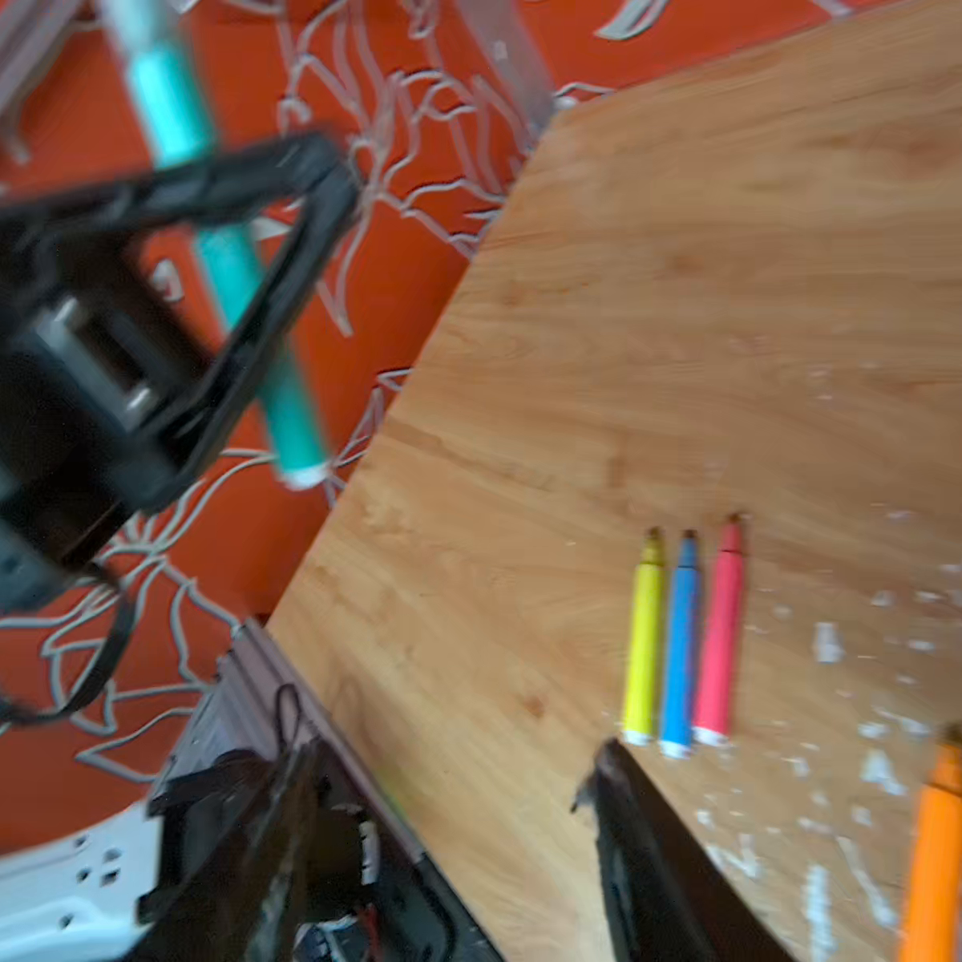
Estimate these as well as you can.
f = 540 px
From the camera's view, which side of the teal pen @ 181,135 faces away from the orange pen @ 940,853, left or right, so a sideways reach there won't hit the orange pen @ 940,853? left
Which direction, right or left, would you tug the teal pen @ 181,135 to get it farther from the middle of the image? left
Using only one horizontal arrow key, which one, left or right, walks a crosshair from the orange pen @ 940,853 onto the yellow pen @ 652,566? left
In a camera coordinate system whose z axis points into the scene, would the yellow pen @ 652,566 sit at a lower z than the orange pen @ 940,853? no
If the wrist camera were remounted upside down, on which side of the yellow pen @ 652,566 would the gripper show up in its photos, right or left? right
